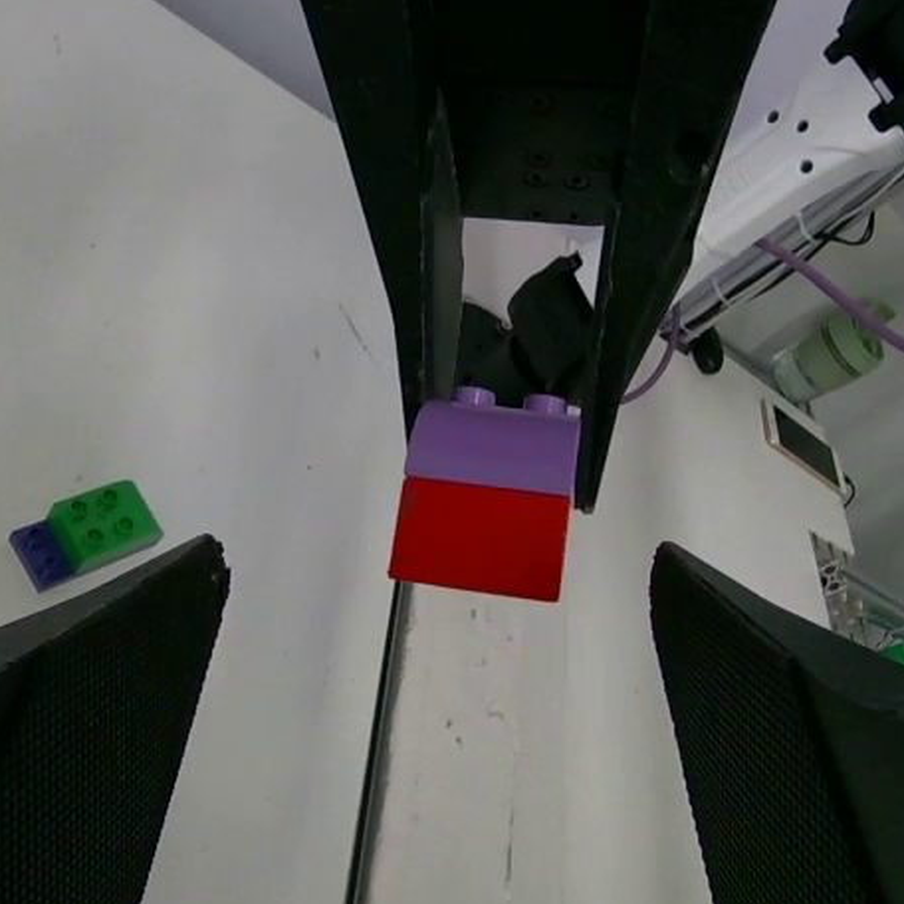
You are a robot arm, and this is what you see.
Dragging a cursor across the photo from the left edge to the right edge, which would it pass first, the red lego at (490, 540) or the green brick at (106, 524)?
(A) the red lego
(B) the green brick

(B)

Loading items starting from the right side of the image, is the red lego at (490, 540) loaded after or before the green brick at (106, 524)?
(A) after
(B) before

(B)

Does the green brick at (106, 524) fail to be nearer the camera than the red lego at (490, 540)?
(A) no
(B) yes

(B)

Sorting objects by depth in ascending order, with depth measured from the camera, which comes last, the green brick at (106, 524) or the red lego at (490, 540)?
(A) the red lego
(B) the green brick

(B)

